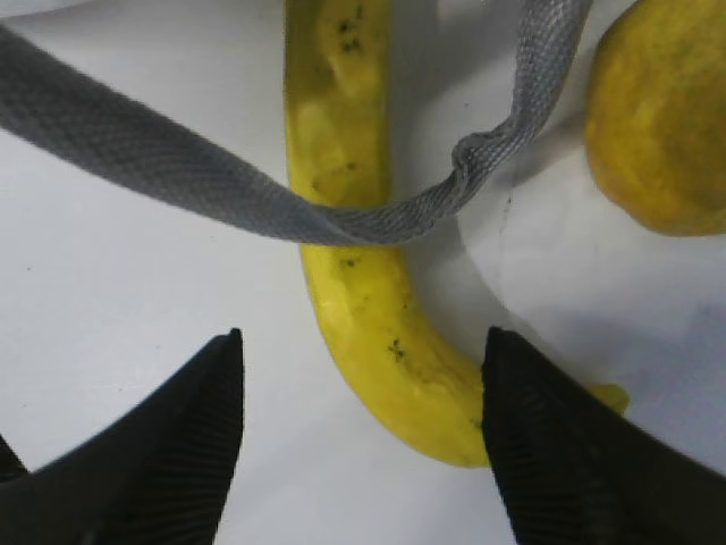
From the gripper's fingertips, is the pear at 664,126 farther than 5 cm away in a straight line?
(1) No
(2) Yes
(2) Yes

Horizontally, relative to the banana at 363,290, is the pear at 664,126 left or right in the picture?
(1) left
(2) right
(2) right

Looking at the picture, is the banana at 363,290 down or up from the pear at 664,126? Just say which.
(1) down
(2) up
(1) down

